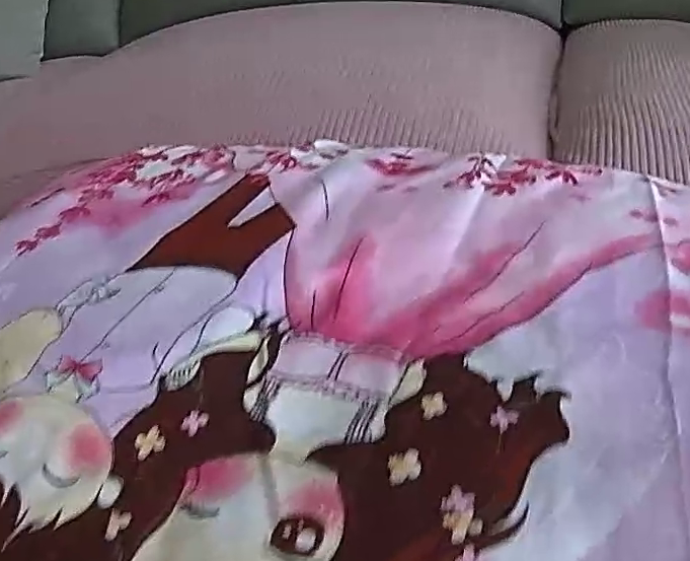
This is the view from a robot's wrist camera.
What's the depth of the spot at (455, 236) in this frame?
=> 34.1cm
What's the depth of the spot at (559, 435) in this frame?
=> 22.7cm
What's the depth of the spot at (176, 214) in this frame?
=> 39.8cm
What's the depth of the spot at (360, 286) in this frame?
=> 31.1cm
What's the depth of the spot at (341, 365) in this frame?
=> 27.0cm
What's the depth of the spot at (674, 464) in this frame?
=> 20.8cm
